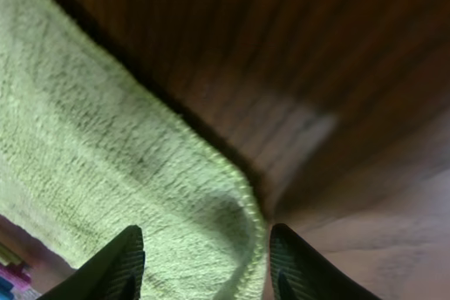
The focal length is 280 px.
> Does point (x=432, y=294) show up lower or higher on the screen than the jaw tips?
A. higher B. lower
B.
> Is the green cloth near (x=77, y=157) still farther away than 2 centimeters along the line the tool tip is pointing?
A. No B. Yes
B.
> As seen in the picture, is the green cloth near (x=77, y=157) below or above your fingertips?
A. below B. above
B.
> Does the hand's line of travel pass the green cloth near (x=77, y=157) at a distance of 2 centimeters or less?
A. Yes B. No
B.
